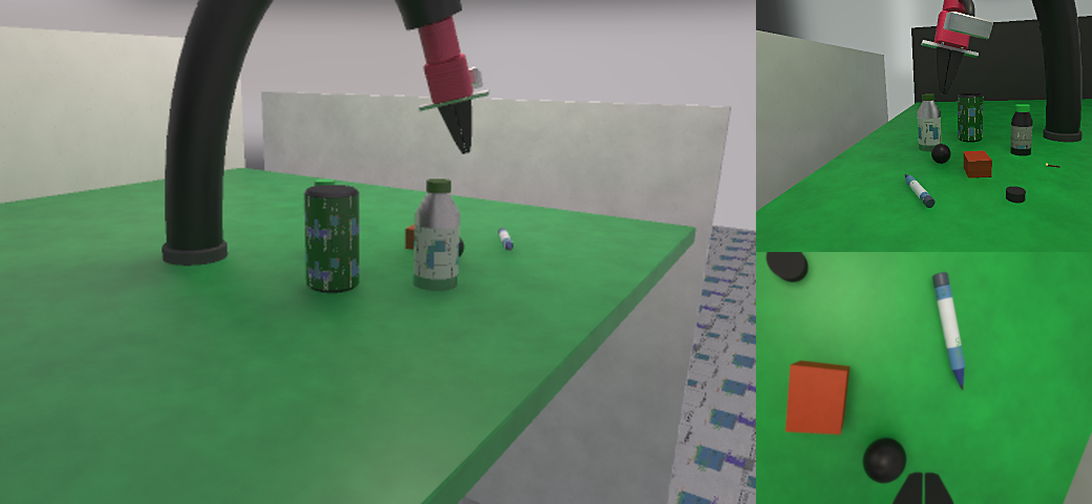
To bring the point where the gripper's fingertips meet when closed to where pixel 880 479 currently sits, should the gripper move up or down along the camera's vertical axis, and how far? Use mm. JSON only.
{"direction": "down", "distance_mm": 48}

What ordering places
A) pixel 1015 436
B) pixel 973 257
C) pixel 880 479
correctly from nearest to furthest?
pixel 880 479 < pixel 973 257 < pixel 1015 436

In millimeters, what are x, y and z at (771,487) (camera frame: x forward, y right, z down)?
(226, -140, 101)

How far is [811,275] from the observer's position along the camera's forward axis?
20.3 cm

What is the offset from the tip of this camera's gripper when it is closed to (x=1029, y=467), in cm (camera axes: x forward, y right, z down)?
(19.5, 12.5, 6.8)

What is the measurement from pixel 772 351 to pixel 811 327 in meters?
0.037

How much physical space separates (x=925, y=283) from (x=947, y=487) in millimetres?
214

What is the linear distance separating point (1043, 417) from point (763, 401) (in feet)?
0.943

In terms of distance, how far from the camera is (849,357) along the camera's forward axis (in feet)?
0.728

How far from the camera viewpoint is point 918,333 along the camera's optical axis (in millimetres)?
233

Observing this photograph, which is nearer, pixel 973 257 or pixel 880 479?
pixel 880 479

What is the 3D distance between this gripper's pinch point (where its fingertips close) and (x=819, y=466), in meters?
0.175

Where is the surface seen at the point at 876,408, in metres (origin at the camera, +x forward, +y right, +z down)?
(0.236, -0.046, 0.029)

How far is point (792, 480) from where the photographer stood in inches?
9.02

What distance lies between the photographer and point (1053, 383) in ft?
0.912

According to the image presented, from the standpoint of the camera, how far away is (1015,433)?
278 mm

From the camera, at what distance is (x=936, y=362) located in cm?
24.2

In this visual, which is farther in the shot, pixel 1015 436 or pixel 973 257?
pixel 1015 436

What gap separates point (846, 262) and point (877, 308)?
0.146 ft

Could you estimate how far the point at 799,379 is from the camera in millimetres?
186

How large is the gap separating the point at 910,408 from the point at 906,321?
0.085 metres

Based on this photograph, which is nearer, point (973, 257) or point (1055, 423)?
point (973, 257)

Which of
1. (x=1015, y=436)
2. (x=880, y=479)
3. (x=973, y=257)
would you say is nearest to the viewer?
(x=880, y=479)

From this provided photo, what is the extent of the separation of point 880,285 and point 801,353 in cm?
9.1

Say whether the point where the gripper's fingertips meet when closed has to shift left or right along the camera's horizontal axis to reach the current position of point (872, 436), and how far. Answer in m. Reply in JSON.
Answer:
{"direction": "left", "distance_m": 0.051}

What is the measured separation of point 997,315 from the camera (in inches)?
9.76

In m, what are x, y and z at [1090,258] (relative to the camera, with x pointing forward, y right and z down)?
(0.261, 0.178, -0.128)
